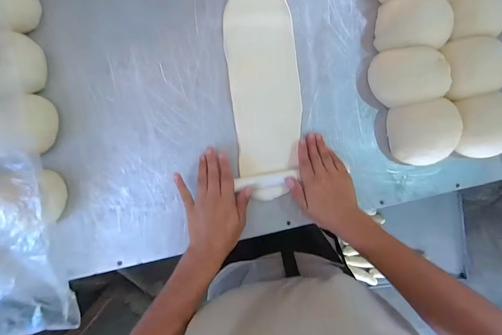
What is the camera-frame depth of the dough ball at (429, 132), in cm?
44.0
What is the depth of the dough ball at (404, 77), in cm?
43.4
